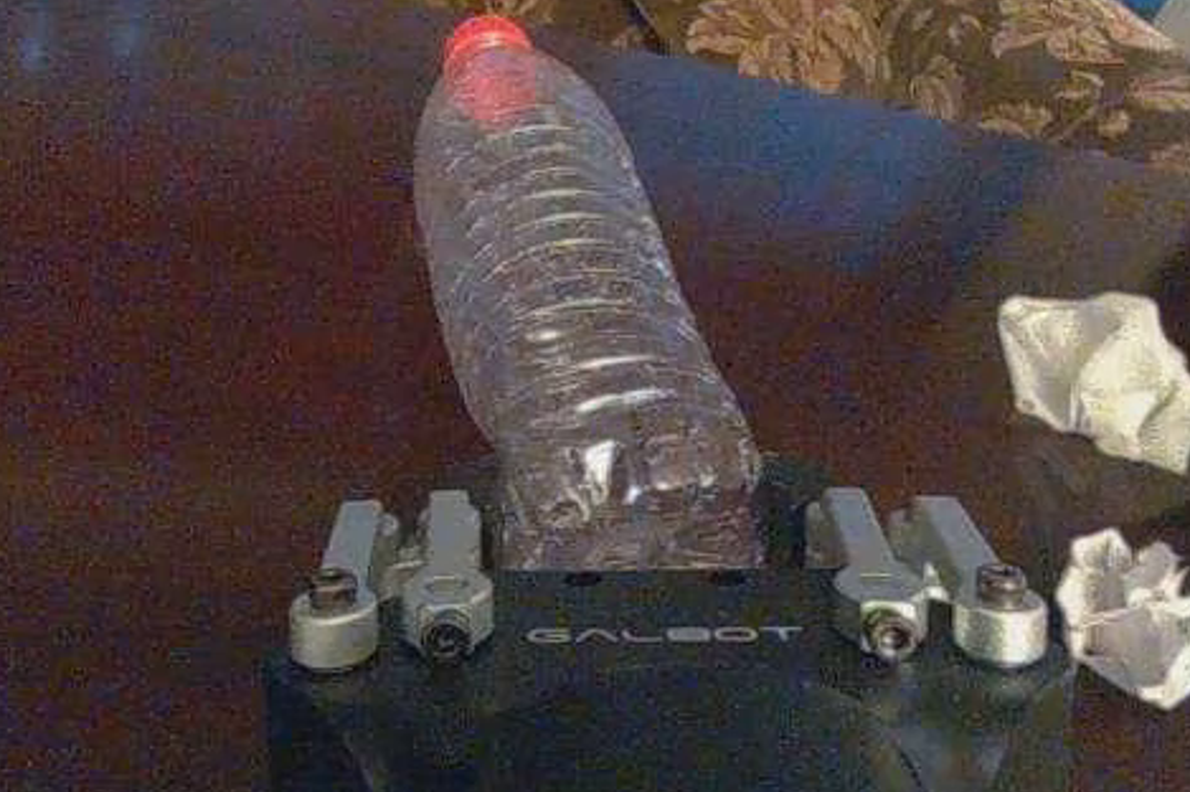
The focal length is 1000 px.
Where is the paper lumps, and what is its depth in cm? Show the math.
Position in the image: (1105, 376)
Endpoints: (1047, 299), (1165, 471)
Span in the image = sqrt((1165 - 1047)^2 + (471 - 299)^2) = 209 px
Physical span ≈ 7.4 cm
Depth = focal length * physical span / span in the image = 1000 * 7.4 / 209 = 35.4 cm
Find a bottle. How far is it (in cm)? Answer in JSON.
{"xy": [567, 318], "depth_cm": 20.7}
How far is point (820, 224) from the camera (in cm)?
41.0
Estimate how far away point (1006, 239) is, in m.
0.456
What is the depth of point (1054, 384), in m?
0.351
